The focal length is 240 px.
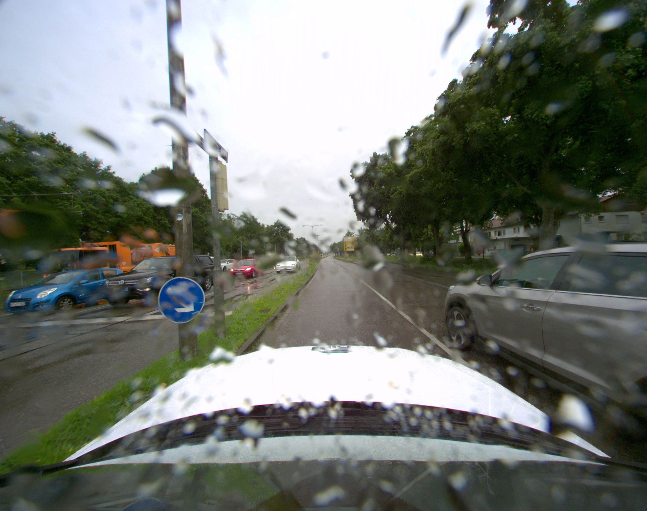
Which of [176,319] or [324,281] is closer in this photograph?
[176,319]

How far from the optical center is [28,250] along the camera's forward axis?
2830cm

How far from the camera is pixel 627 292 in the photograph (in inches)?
77.3

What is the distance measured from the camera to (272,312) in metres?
5.90

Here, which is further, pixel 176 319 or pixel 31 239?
pixel 31 239

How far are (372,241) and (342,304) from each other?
44.5 meters

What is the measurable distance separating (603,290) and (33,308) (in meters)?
13.3

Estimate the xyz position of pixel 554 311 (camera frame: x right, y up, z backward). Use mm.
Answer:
(2129, -534, -2273)

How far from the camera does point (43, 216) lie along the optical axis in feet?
80.4

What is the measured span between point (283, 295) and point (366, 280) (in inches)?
290

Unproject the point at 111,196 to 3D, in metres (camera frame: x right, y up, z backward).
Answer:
(-28.62, 7.54, -31.93)

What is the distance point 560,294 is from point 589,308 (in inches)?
11.8

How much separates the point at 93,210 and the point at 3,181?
7.35m

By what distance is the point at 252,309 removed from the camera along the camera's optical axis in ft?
19.7

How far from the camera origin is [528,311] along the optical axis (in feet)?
8.40

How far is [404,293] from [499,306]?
640 centimetres

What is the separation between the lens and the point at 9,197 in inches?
951

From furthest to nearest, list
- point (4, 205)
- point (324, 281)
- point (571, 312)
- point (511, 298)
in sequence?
point (4, 205) → point (324, 281) → point (511, 298) → point (571, 312)

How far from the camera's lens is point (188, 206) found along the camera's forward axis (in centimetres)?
4998

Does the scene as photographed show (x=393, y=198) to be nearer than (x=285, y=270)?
Yes

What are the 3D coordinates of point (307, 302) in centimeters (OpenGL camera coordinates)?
(-67, -153, -777)

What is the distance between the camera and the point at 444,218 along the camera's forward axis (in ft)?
60.7

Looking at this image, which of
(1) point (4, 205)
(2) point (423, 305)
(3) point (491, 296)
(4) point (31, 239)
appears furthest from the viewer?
(4) point (31, 239)
